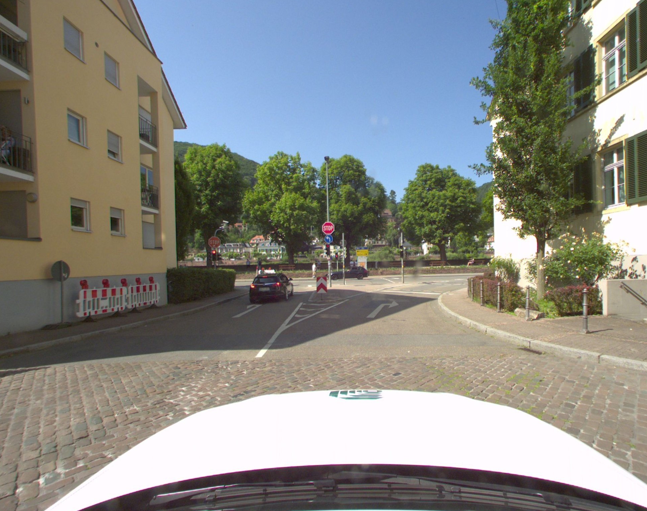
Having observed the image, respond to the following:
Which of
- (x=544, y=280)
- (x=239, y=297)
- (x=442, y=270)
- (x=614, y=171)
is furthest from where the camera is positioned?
(x=442, y=270)

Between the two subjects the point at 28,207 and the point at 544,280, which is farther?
the point at 544,280

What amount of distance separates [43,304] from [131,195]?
5.40 meters

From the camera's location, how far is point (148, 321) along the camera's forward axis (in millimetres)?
11106

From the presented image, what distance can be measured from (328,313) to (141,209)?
9405 millimetres

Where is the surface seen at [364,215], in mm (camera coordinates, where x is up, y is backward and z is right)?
(4959, -41090, 5323)

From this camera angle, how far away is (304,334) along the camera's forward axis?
7874mm

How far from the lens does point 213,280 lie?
20.0 meters

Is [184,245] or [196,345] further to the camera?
[184,245]

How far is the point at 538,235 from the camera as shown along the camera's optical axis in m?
10.2

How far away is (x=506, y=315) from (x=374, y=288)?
13.0 metres

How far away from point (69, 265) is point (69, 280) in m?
0.47

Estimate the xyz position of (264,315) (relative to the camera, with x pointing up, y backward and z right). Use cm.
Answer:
(-208, -1149, -200)

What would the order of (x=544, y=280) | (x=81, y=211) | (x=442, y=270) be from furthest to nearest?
(x=442, y=270) → (x=81, y=211) → (x=544, y=280)

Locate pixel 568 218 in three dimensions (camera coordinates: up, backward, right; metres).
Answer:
(1.14, -9.49, 7.62)

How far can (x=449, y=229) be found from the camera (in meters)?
46.2

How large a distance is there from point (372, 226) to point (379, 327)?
34188 mm

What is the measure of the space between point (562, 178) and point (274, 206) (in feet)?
115

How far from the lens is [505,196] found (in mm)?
10565

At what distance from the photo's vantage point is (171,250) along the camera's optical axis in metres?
18.9

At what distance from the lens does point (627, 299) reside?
7.64 m

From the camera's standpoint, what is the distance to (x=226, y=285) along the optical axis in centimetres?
2304

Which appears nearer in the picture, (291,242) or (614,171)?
(614,171)
